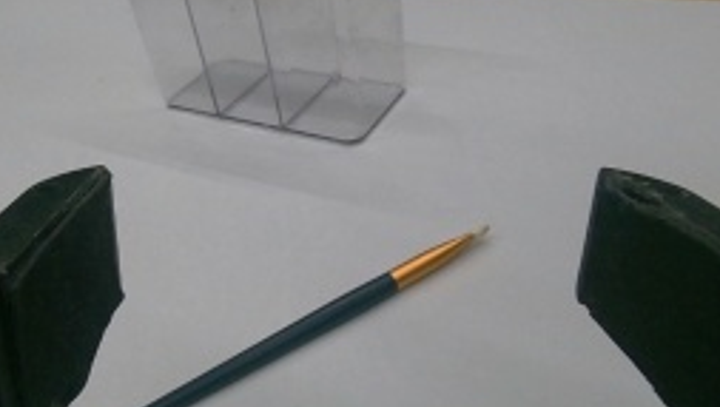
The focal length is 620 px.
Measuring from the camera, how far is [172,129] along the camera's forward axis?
0.33 metres

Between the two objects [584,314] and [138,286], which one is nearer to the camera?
[584,314]

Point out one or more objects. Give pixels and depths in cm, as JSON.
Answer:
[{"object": "paintbrush", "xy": [297, 331], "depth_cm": 20.7}]

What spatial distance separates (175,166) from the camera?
0.30 metres

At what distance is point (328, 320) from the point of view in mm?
211

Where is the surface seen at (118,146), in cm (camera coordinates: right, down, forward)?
(-12.9, -3.0, 31.7)

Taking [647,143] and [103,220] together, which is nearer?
[103,220]

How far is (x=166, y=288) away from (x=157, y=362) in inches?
1.37

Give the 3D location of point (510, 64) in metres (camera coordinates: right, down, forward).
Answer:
(0.080, -0.075, 0.341)

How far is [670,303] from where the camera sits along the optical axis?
78 mm

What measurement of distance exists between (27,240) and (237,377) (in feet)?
0.45

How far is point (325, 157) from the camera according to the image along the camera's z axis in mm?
291

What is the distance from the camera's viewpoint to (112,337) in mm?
218

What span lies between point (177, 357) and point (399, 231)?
97 millimetres

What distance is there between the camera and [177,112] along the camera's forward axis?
33.8cm

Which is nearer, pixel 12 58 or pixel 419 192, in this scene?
pixel 419 192

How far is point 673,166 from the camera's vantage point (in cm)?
26.2

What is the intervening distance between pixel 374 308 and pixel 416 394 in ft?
0.12
